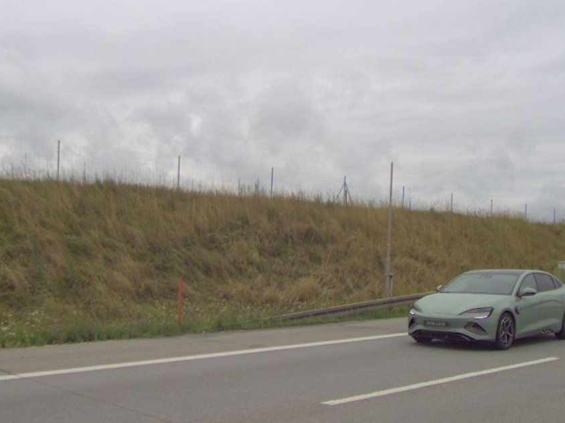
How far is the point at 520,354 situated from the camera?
11.7 metres

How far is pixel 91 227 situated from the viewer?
2022 centimetres

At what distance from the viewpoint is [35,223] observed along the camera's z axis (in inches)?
738

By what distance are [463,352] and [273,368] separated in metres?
3.97

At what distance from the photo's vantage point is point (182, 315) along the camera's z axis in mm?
17949

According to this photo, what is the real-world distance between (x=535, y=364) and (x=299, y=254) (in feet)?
50.6

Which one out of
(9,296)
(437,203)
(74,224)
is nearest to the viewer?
(9,296)

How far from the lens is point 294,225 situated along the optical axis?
27020 millimetres

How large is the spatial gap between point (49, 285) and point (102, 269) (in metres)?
1.86

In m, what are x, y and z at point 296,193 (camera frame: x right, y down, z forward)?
(0.55, -0.76, 30.01)

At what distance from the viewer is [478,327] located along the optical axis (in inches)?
500

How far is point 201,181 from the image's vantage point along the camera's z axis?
26.0 m

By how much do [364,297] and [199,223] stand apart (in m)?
6.33

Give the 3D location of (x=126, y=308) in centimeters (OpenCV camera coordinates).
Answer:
(-352, 210, 1468)

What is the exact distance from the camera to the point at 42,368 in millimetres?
9103

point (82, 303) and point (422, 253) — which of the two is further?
point (422, 253)

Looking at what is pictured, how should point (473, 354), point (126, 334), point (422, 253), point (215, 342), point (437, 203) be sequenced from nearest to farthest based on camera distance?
point (473, 354) → point (215, 342) → point (126, 334) → point (422, 253) → point (437, 203)

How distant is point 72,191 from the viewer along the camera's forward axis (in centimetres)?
2144

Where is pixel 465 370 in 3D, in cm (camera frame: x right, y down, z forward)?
(262, 223, 991)

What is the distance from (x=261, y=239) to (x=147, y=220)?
4.72 m

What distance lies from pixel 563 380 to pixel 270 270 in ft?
49.3

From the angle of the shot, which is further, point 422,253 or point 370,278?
point 422,253

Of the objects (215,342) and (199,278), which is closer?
(215,342)
